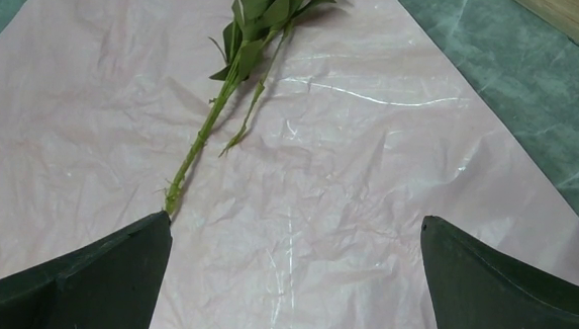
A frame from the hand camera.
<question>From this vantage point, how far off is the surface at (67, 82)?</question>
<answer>420 millimetres</answer>
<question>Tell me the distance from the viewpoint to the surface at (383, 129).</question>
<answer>300 millimetres</answer>
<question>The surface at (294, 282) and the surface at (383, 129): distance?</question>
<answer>125 millimetres</answer>
